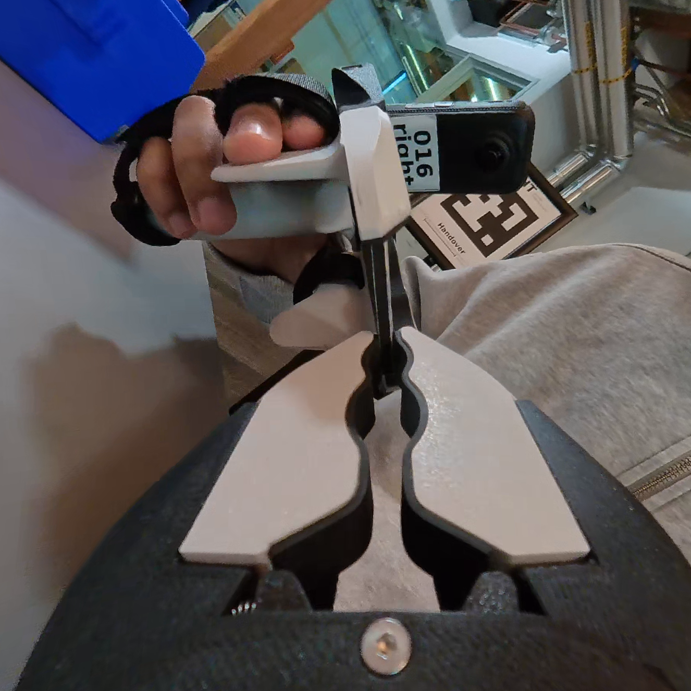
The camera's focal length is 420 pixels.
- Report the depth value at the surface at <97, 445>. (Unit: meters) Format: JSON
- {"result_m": 0.162}
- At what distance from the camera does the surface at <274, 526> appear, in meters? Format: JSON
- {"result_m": 0.069}
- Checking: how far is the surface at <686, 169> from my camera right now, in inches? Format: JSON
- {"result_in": 104.7}
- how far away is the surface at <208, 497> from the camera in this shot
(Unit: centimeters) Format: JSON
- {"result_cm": 7.5}
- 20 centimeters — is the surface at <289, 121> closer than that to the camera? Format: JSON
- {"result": true}
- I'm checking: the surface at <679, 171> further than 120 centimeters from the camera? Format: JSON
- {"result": true}
